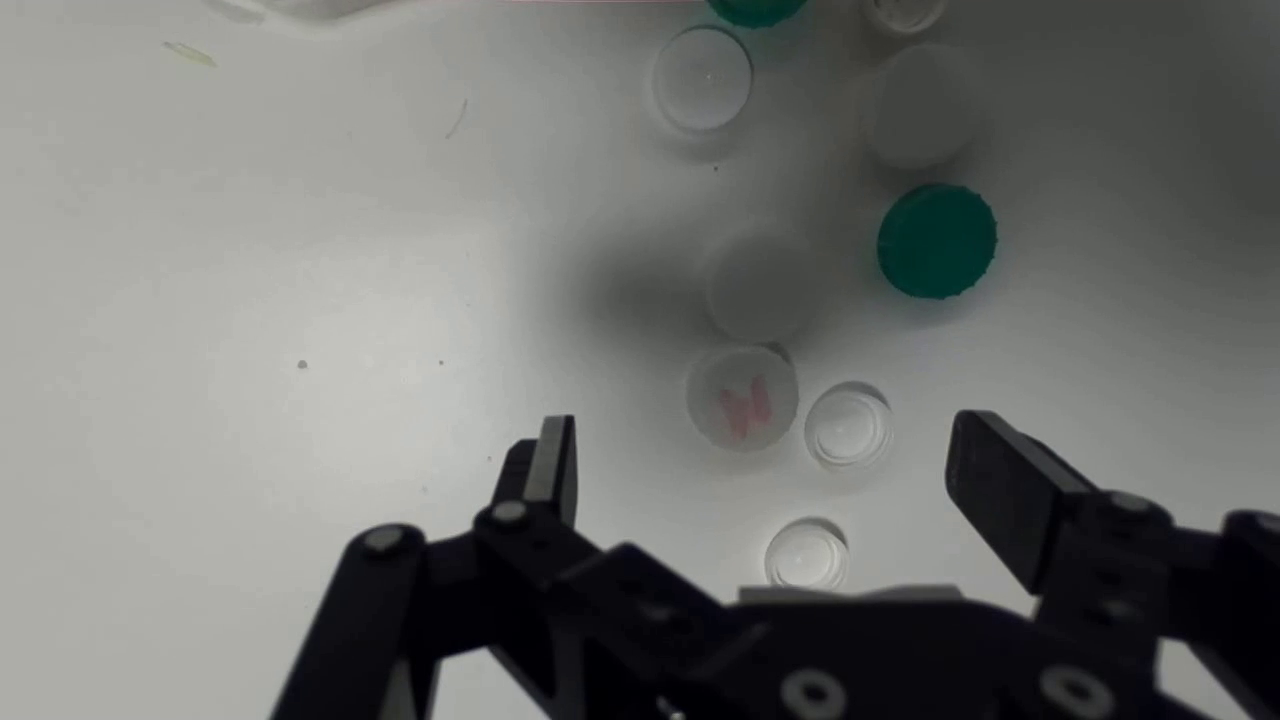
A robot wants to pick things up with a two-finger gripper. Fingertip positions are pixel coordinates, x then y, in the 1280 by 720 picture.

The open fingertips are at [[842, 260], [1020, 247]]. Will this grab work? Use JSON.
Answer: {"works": true}

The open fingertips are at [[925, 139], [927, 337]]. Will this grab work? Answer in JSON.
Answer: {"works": true}

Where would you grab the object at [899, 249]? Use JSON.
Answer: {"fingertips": [[919, 323], [947, 153]]}

